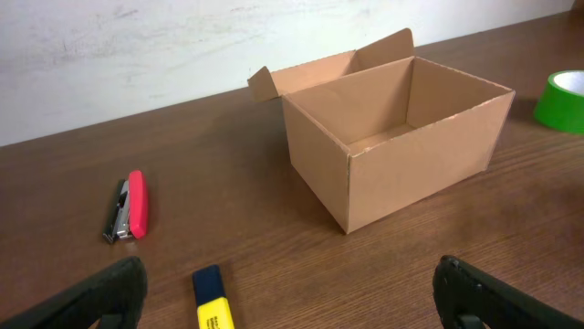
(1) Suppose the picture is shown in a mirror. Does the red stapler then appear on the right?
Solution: yes
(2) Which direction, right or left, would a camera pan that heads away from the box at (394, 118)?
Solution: left
